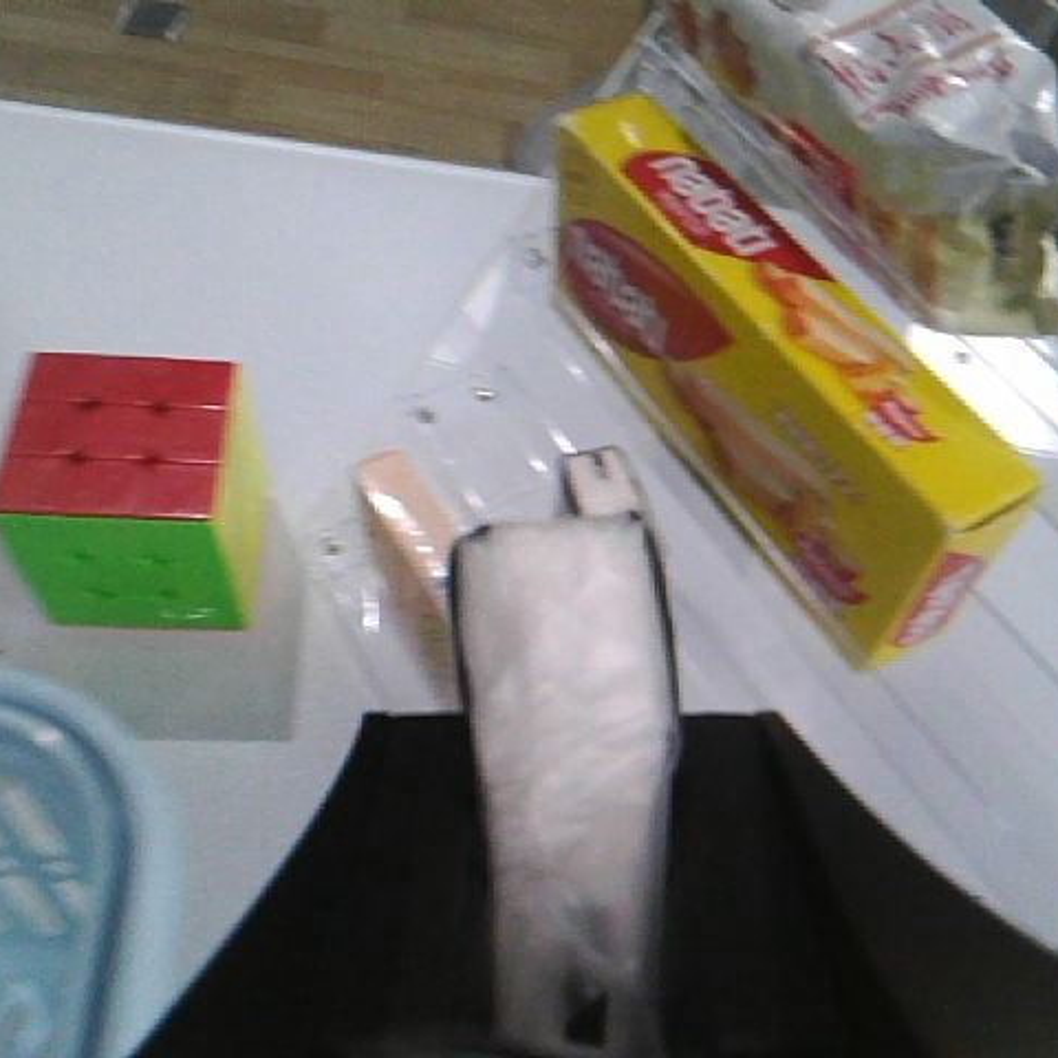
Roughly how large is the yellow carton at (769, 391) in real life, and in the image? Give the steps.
Real size ≈ 20.1 cm
Opposite edges: (560, 182), (968, 590)
Apparent size = √((968 − 560)² + (590 − 182)²) = 577 px
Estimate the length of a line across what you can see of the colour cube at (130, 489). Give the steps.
Real size ≈ 12.2 cm
Opposite edges: (123, 625), (138, 358)
Apparent size = √((138 − 123)² + (625 − 358)²) = 267 px
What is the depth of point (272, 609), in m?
0.53
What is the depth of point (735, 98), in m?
0.35
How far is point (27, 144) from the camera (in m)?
0.70
